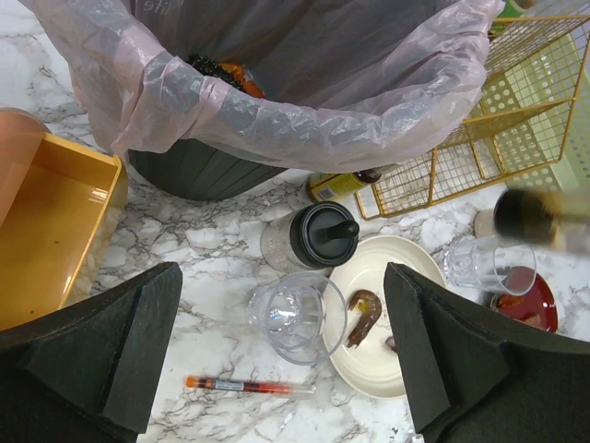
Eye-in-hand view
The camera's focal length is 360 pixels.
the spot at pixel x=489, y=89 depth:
546 mm
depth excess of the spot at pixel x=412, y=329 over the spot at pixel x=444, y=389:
25 mm
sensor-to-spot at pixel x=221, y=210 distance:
406 mm
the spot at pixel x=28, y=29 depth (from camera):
351 mm
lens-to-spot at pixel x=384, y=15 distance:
271 mm
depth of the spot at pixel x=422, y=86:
185 mm
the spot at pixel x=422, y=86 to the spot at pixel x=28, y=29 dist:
388 mm
